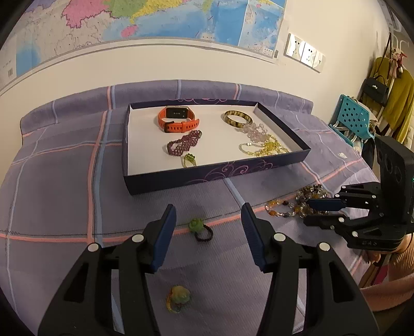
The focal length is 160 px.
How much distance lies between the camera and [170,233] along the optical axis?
0.096 m

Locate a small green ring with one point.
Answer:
(190, 160)

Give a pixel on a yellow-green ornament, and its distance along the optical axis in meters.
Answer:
(179, 297), 0.092 meters

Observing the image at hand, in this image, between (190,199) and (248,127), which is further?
(248,127)

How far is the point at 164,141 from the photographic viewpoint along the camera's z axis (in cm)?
23.4

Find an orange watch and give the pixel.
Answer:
[177,119]

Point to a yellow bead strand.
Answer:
(266, 148)

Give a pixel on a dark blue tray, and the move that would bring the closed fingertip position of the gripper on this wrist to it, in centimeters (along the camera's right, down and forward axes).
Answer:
[207, 179], offset (0.0, -2.1, 5.7)

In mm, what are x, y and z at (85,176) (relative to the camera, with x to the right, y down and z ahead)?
(-155, 13, 158)

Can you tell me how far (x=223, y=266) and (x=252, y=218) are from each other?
0.217 ft

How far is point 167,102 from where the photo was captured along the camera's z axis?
0.283 m

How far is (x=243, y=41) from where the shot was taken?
0.319 meters

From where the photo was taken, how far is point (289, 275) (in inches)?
1.89

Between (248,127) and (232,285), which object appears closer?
(232,285)

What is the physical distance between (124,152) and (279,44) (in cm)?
51.8

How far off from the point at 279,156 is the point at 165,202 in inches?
6.55

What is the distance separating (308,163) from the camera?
265 millimetres

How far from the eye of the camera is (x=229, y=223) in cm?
15.9

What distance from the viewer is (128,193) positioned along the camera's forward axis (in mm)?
161

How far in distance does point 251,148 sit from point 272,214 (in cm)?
12.4

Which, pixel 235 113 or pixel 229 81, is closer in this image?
pixel 235 113

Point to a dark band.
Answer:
(200,229)

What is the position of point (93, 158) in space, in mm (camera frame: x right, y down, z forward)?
(-160, -13, 181)
